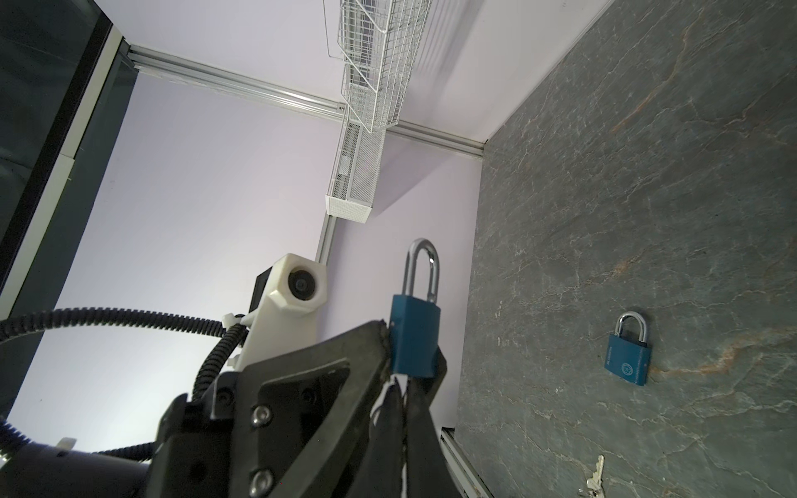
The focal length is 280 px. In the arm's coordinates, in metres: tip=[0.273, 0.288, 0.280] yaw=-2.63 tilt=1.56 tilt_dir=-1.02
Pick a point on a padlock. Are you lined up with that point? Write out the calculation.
Padlock: pixel (414, 340)
Going straight down, the gripper lands at: (400, 399)
Gap right in the picture: about 0.014 m
Gap up in the picture: about 0.011 m
Picture right, in the arm's axes = (cos(yaw), sin(yaw)) = (cos(-2.63), sin(-2.63)) = (-0.872, -0.490)
Picture up, in the arm's axes = (-sin(yaw), cos(yaw)) = (0.490, -0.872)
Move = gap right * picture right + gap up * picture up = 0.014 * (-0.872, -0.490) + 0.011 * (0.490, -0.872) = (-0.007, -0.016) m
Target = tip + move = (0.273, 0.288) + (-0.007, -0.016) = (0.266, 0.272) m
Distance to move = sqrt((-0.007)^2 + (-0.016)^2) = 0.017 m
Lined up (within 0.02 m)? 0.017 < 0.02, so yes
